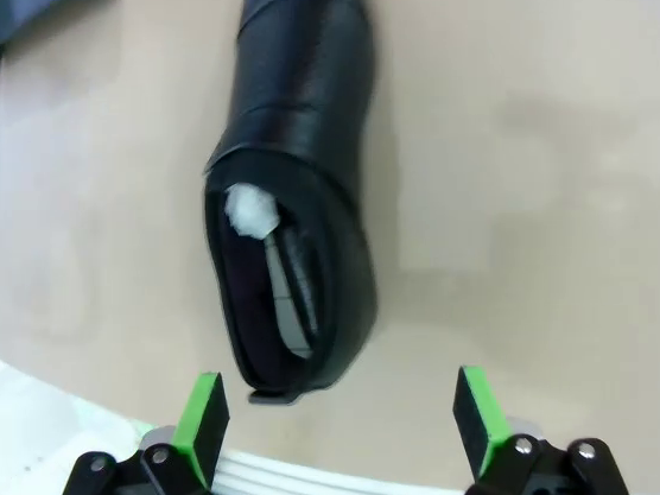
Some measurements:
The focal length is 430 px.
> Distance of the shoe at column 300, row 201 from camera < 40cm? Write 1 for yes and 0 for no.
1
> How far away does point column 648, row 51 sit from the point where this was shot?
roughly 17.7cm
> What's the z-distance of point column 514, row 141 from the camera?
roughly 22.0cm
> what is distance between point column 654, row 115 and the shoe at column 300, row 201
roughly 20.2cm
> Range to point column 260, row 115?
roughly 18.2cm
> Could you estimate how far point column 141, row 1 is from the camera?
roughly 28.2cm
